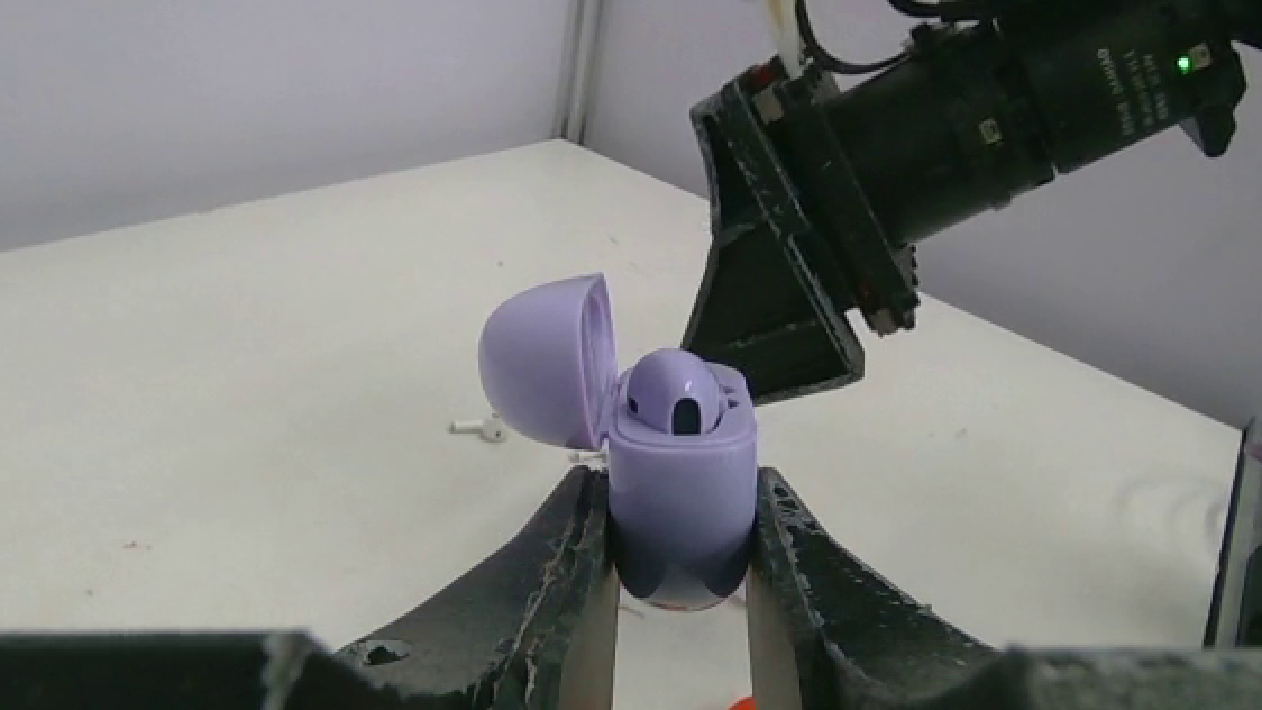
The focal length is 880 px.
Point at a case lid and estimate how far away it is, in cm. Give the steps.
Position in the image: (544, 349)
Edge pixels: (539, 285), (557, 446)
Size in pixels = √((557 − 539)² + (446 − 285)²) = 162 px
Physical size ≈ 2.3 cm
Distance from the camera = focal length × physical size ÷ size in pixels = 880 × 2.3 ÷ 162 = 12.5 cm
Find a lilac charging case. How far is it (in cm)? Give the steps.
Position in the image: (674, 423)
Edge pixels: (539, 285), (744, 563)
Size in pixels = √((744 − 539)² + (563 − 285)²) = 345 px
Physical size ≈ 4.7 cm
Distance from the camera = focal length × physical size ÷ size in pixels = 880 × 4.7 ÷ 345 = 12.0 cm
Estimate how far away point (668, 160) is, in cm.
93.9
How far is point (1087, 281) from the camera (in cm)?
74.5
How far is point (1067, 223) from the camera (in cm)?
73.9
